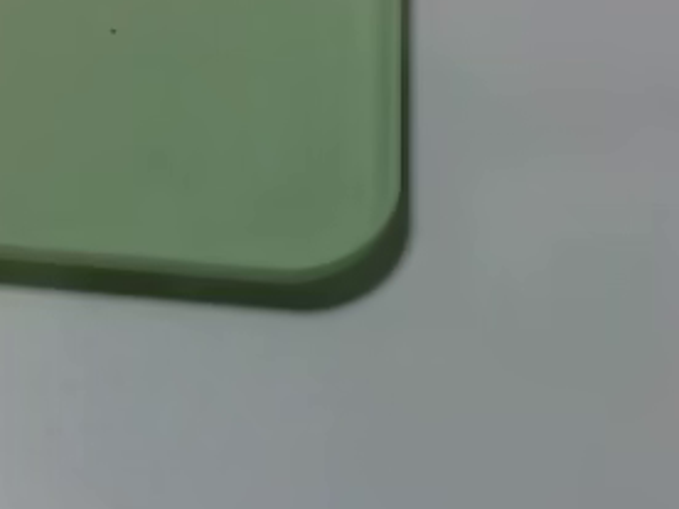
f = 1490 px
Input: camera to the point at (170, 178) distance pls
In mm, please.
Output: roughly 427 millimeters
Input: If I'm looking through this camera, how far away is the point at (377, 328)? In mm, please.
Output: roughly 411 millimeters
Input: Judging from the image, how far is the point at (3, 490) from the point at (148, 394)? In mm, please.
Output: roughly 45 millimeters
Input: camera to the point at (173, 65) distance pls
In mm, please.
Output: roughly 452 millimeters
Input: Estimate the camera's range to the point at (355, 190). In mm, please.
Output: roughly 433 millimeters
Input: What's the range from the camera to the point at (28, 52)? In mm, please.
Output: roughly 447 millimeters
